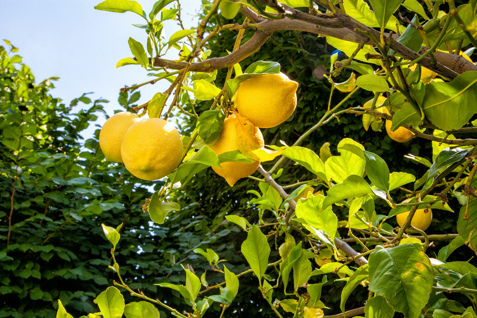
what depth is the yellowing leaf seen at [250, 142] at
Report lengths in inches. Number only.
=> 18.6
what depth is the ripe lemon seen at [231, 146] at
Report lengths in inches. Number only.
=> 19.9
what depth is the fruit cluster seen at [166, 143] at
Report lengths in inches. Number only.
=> 18.0
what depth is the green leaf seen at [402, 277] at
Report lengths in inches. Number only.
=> 15.5
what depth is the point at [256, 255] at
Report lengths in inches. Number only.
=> 25.8
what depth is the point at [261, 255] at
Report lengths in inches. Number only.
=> 25.6
